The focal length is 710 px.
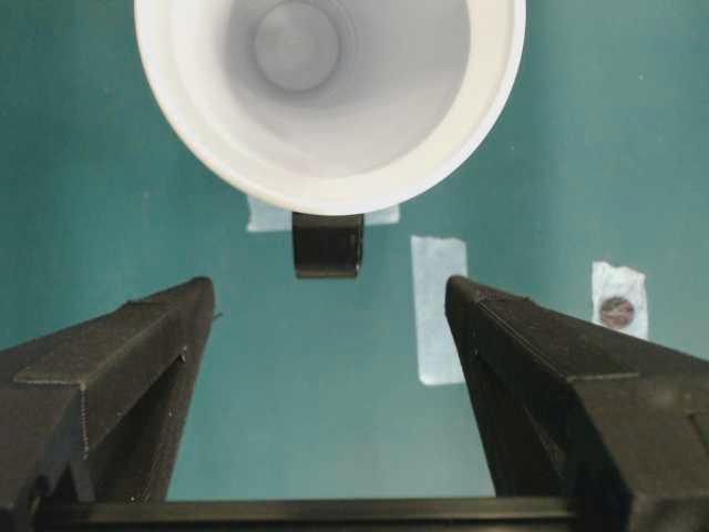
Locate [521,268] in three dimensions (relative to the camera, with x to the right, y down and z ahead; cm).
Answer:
(5.9, 0.2, 23.0)

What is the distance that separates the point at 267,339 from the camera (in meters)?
0.238

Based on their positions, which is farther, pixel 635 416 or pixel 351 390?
pixel 351 390

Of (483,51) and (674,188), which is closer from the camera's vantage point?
(483,51)

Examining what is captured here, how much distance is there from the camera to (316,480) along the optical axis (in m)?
0.242

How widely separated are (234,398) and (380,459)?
0.177 feet

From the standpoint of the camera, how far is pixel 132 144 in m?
0.234

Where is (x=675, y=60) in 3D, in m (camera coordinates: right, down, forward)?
(0.105, -0.063, 0.221)

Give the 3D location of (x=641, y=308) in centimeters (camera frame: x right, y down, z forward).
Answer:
(9.8, 1.5, 22.9)

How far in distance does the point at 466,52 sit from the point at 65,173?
145 mm

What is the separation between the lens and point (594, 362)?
9.4 cm

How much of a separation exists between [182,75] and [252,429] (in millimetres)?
134

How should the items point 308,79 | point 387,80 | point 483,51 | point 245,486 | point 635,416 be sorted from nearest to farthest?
point 635,416, point 483,51, point 387,80, point 308,79, point 245,486

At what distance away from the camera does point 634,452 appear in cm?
7.7

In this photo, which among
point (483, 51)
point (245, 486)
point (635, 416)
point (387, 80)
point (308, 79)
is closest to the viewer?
point (635, 416)

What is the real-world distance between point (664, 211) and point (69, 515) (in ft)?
0.669

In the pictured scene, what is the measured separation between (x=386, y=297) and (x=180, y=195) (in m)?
0.077

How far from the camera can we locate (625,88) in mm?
223

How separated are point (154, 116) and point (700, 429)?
0.644 ft

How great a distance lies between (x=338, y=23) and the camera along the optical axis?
21.7cm

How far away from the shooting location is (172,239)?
0.777 ft

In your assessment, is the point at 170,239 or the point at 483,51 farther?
the point at 170,239

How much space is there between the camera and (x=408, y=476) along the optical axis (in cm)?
24.0
